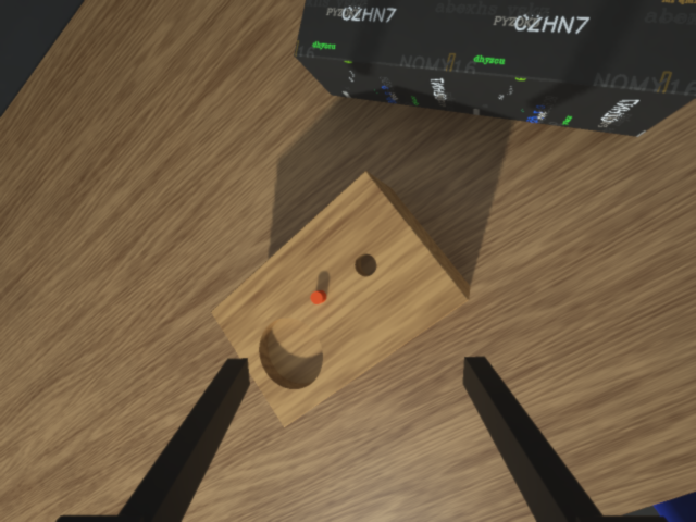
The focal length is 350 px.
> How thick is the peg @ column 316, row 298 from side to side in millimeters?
8
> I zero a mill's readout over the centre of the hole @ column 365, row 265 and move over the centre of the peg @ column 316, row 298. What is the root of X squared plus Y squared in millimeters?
35
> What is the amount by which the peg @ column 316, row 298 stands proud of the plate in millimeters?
7
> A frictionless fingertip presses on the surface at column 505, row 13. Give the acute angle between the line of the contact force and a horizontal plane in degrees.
90
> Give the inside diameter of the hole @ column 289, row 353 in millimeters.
47
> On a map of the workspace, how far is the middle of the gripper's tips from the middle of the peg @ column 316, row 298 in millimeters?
47
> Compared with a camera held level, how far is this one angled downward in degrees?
70
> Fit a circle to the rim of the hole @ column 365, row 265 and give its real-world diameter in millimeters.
13
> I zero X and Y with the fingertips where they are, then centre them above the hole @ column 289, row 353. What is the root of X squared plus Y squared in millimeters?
64
